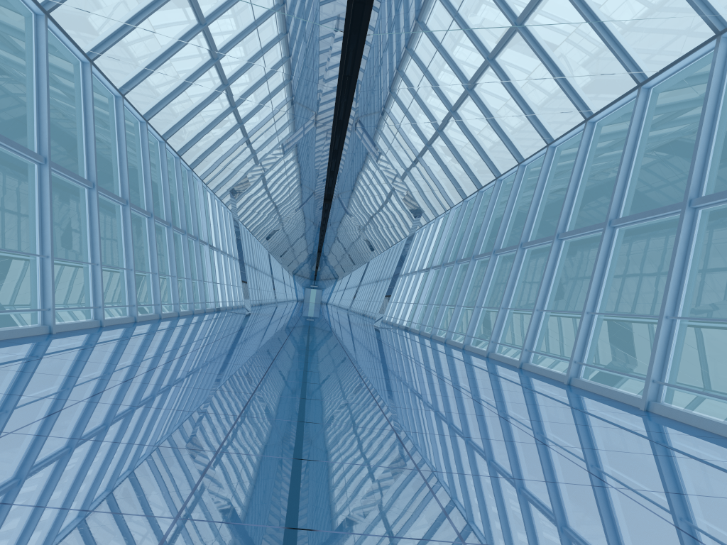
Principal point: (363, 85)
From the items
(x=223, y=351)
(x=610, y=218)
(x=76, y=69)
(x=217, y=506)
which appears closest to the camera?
(x=217, y=506)

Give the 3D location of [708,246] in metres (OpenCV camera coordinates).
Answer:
(20.33, 9.50, 35.39)

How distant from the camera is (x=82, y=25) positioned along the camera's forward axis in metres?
9.27

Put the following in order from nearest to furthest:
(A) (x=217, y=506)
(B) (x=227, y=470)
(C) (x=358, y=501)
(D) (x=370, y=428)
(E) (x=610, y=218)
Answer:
(A) (x=217, y=506) < (C) (x=358, y=501) < (B) (x=227, y=470) < (D) (x=370, y=428) < (E) (x=610, y=218)

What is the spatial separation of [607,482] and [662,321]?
3891 mm

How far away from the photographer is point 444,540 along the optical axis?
2.13 metres

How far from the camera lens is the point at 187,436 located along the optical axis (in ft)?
10.5

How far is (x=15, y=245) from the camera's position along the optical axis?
27794mm

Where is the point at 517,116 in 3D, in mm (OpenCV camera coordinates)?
(2772, 565, 10791)

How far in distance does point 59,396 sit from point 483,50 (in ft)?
18.3

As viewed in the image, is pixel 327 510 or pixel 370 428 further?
pixel 370 428

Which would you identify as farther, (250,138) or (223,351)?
(250,138)

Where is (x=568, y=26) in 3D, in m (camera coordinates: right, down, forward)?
(2.39, -0.69, 7.03)

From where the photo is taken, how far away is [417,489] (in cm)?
270

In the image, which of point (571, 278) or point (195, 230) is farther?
point (571, 278)

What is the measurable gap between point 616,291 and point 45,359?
30.3 metres

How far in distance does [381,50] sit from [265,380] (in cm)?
370

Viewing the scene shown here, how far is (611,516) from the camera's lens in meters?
2.59

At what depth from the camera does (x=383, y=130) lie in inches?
425

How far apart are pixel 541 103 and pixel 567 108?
82 cm

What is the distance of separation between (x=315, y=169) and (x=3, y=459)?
11.8 metres

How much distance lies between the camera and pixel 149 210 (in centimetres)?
1420

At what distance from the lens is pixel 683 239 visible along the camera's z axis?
22.5 feet
